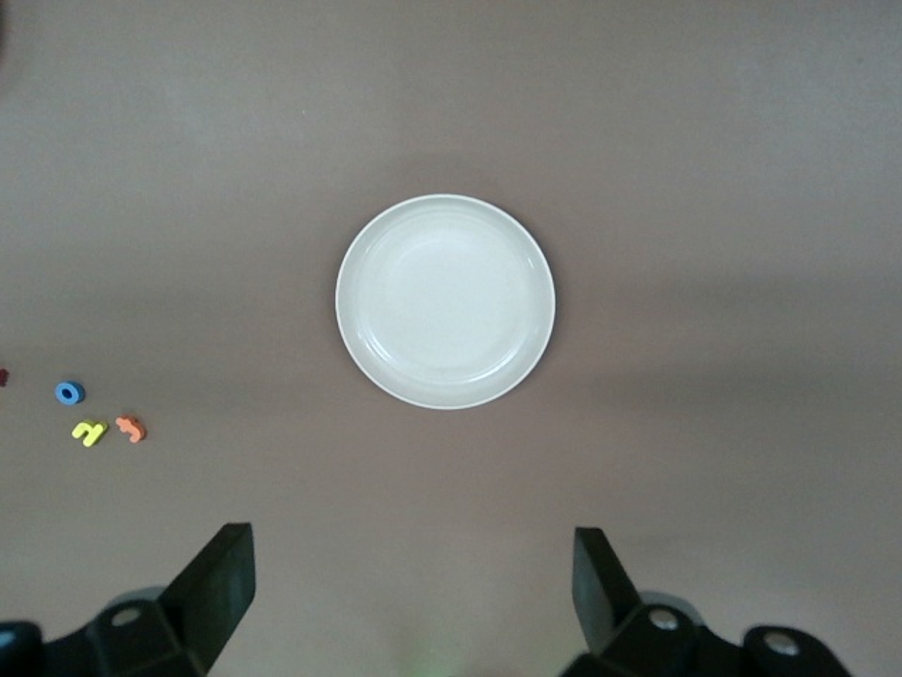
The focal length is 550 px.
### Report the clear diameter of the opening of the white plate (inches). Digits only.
7.4

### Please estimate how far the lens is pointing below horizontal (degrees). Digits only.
73

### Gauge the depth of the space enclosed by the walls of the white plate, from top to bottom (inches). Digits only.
0.7

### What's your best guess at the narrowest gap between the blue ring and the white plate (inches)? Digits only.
11.7

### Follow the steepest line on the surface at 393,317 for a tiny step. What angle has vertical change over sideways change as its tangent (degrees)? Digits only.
2

